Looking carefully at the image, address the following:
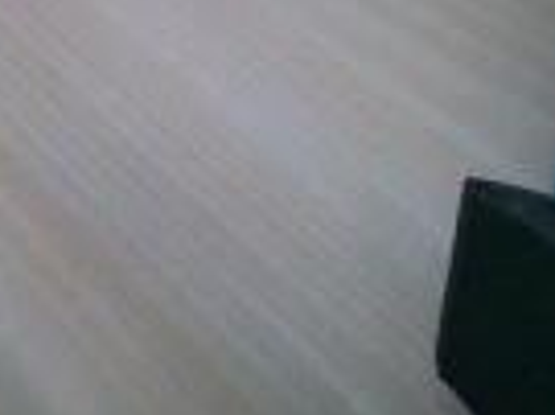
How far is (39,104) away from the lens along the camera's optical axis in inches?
5.62

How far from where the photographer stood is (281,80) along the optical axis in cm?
15.1

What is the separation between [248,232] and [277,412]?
2.7 cm

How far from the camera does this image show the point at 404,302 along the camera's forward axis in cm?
13.3

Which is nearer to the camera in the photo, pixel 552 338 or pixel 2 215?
pixel 552 338

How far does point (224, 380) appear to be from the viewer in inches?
4.86

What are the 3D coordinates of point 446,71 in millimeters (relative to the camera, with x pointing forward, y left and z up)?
(155, -26, 22)

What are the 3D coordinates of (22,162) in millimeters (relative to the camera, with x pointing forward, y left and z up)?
(137, 40, 7)

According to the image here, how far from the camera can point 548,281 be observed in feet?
0.28

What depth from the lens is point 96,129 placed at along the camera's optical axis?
0.14m

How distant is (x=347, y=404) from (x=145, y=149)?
4.8 cm

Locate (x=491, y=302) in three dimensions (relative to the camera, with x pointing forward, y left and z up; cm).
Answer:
(9.6, -2.0, -0.9)

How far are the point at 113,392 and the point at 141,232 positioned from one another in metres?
0.03

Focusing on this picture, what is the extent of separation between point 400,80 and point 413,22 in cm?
1.3

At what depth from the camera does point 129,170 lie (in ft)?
0.45

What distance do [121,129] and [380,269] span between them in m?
0.04

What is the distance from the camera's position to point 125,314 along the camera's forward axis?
12.6 cm

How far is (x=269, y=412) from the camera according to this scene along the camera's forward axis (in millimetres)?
122

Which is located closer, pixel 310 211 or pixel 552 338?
pixel 552 338

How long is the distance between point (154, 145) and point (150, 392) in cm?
4.0
